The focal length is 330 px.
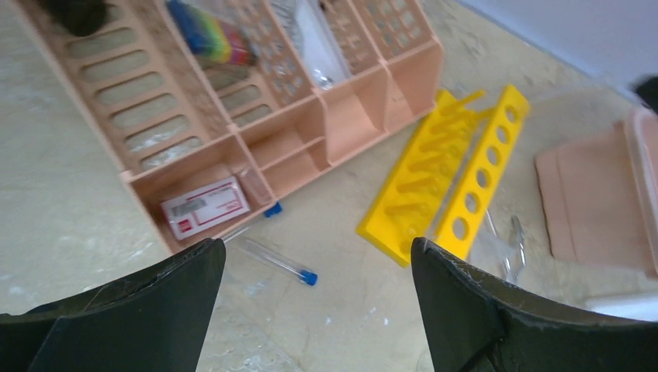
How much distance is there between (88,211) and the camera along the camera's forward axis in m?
0.28

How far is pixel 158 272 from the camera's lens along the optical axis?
9.9cm

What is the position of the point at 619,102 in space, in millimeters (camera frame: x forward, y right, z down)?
(653, 566, -172)

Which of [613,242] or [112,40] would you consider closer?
[112,40]

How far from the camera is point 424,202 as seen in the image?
1.206 ft

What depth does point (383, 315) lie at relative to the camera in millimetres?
378

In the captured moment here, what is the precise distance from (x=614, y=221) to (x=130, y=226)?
53.8 centimetres

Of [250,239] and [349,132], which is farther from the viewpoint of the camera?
[349,132]

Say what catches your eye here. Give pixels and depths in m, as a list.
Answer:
- red-and-white box (206, 206): 0.302 m

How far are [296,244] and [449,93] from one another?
29.0 cm

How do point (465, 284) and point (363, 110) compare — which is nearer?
point (465, 284)

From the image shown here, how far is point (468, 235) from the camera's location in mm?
326

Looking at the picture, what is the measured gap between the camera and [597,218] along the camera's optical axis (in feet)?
1.40

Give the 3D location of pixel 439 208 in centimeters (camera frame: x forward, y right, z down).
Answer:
(37.1, 11.8, 2.2)

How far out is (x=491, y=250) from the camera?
0.46m

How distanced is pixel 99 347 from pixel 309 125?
0.27 meters

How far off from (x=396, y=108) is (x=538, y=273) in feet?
1.07

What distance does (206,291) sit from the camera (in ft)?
0.41
